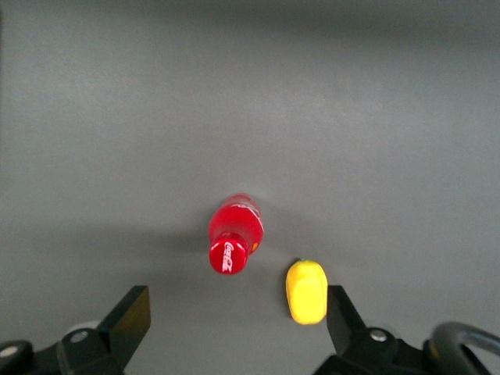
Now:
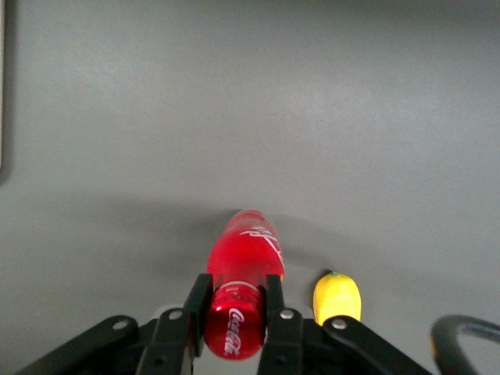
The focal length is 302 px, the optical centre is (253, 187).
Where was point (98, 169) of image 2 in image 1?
[81, 177]
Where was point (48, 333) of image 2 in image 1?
[33, 341]
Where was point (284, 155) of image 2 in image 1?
[252, 156]
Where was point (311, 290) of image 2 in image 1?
[283, 276]
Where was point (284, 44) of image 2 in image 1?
[247, 59]
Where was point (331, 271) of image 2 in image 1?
[300, 258]
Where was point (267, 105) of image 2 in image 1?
[235, 112]
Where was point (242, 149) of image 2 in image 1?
[214, 153]
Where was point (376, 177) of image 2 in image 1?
[334, 172]
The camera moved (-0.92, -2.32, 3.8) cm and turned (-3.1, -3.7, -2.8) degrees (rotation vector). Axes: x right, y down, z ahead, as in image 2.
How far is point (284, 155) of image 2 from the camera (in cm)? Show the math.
Match in image 1: (252, 156)
Lens distortion: small
Corrected for the turn = (252, 156) rotated by (3.1, 3.7, 2.8) degrees = (274, 140)
Shift in y = 140 - 155 = -15 px
Pixels from centre = 140 - 187 = -47 px
Depth = (focal length · move down - pixels from centre · move ahead) / shift = (302 · (-2.32) - (-47) · 3.8) / (-15) = (-700.64 - (-178.6)) / (-15) = -522.04 / (-15) = 34.8 cm
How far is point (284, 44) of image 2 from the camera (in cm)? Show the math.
Match in image 1: (247, 59)
Lens distortion: small
Corrected for the turn = (247, 59) rotated by (3.1, 3.7, 2.8) degrees = (273, 39)
Shift in x = 273 - 284 = -11 px
Pixels from centre = 273 - 253 = 20 px
Depth = (focal length · move right - pixels from centre · move ahead) / shift = (302 · (-0.92) - 20 · 3.8) / (-11) = (-277.84 - 76) / (-11) = -353.84 / (-11) = 32.2 cm
